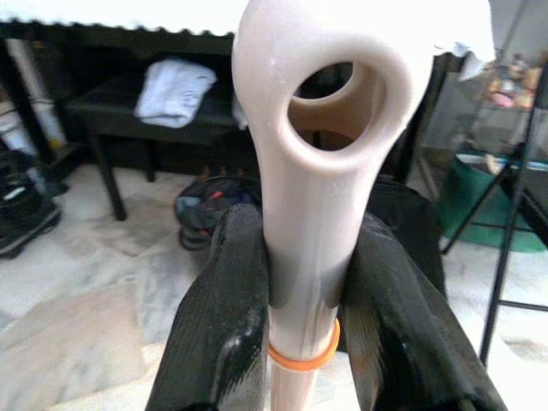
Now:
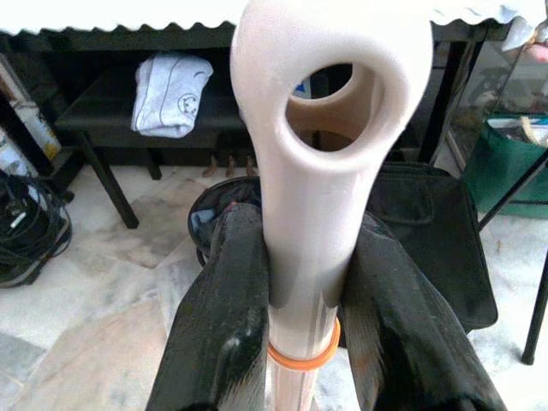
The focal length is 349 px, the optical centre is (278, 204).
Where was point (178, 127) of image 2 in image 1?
[178, 117]
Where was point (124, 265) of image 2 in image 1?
[106, 252]
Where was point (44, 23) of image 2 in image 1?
[76, 18]
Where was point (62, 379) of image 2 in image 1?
[27, 347]
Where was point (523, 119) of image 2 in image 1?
[488, 157]
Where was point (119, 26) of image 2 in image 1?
[139, 27]
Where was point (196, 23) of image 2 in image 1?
[206, 31]
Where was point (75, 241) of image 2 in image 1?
[63, 226]
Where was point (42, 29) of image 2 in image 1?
[73, 23]
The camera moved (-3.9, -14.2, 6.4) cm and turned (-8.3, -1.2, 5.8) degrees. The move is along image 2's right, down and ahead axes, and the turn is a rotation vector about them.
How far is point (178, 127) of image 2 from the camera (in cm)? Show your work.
Same point in image 1: (178, 117)
Lens distortion: small
With the camera's turn undone = (178, 117) rotated by (8.3, 1.2, -5.8) degrees = (170, 73)
Parallax in y = 73 - 127 = -54 px
Pixels from centre = 73 - 204 = -131 px
Depth = (focal length * move down - pixels from centre * move ahead) / parallax = (349 * (-14.2) - (-131) * 6.4) / (-54) = (-4955.8 - (-838.4)) / (-54) = -4117.4 / (-54) = 76.2 cm
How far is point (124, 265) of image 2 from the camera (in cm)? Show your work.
Same point in image 1: (106, 252)
Lens distortion: small
With the camera's turn undone = (106, 252) rotated by (8.3, 1.2, -5.8) degrees = (120, 217)
Parallax in y = 217 - 265 = -48 px
Pixels from centre = 217 - 204 = 13 px
Depth = (focal length * move down - pixels from centre * move ahead) / parallax = (349 * (-14.2) - 13 * 6.4) / (-48) = (-4955.8 - 83.2) / (-48) = -5039 / (-48) = 105.0 cm
